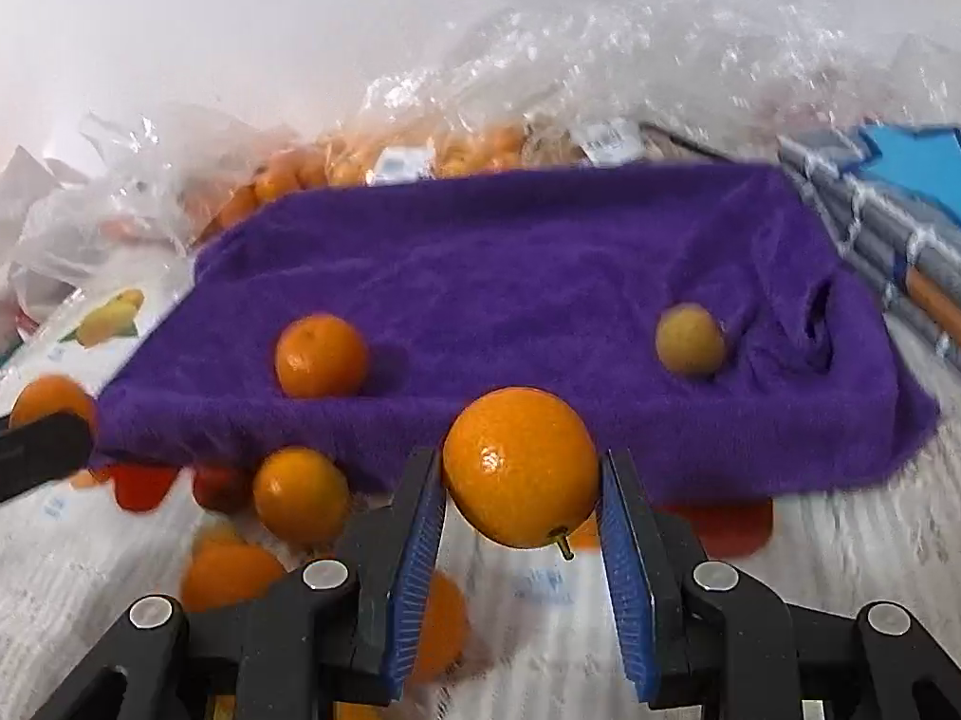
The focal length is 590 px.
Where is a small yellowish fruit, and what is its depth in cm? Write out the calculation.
Position in the image: (691, 341)
Endpoints: (692, 304), (692, 378)
Span in the image = 378 − 304 = 74 px
Real span ≈ 2.9 cm
Distance = focal length × real span / span in the image = 590 × 2.9 / 74 = 23.1 cm
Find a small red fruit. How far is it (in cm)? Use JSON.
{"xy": [223, 488], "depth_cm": 20.2}
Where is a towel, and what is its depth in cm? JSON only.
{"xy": [539, 279], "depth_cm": 30.8}
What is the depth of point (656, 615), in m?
0.07
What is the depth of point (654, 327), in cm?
25.6
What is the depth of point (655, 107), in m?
0.40
